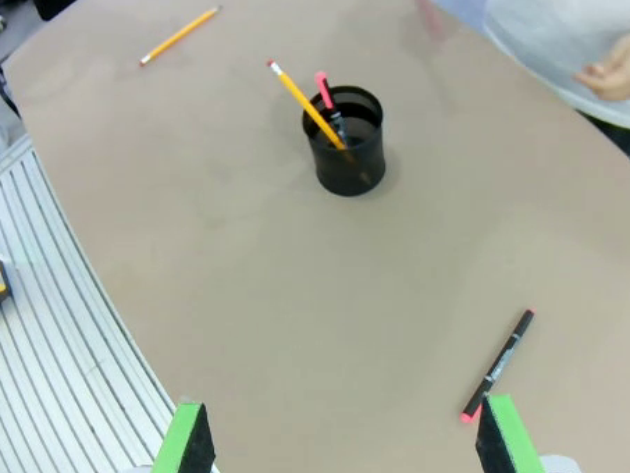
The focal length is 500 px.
Estimate how far from the lens the surface at (472,386) is. I need it in inches.
Answer: 18.6 in
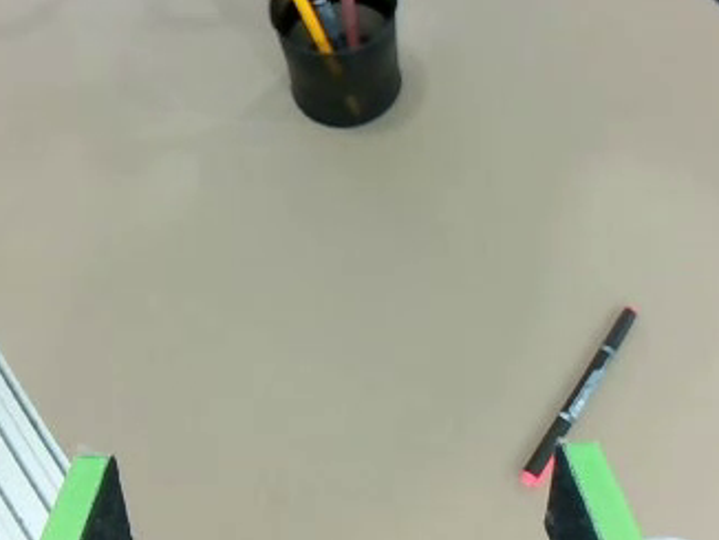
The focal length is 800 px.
Estimate how far from the lens the black pen @ (587,395) is. I need it in inches.
Answer: 19.3 in
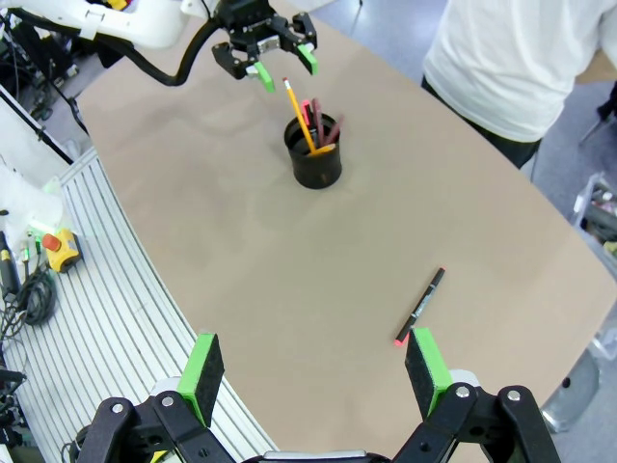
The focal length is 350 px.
Estimate how far from the lens the yellow-orange pencil @ (298,111) is. I need it in inches.
Answer: 19.5 in
